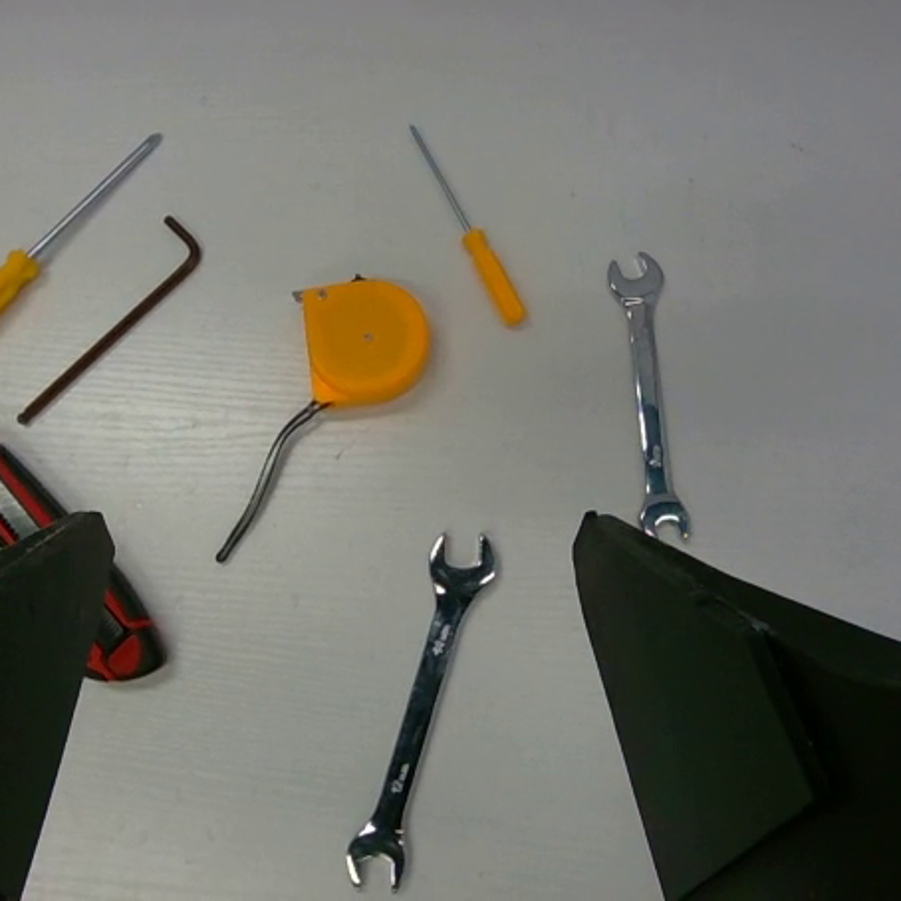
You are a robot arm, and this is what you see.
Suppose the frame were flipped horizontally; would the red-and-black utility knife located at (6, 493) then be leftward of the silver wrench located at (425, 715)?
No
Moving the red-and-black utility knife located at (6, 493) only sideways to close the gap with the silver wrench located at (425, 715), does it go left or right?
Right
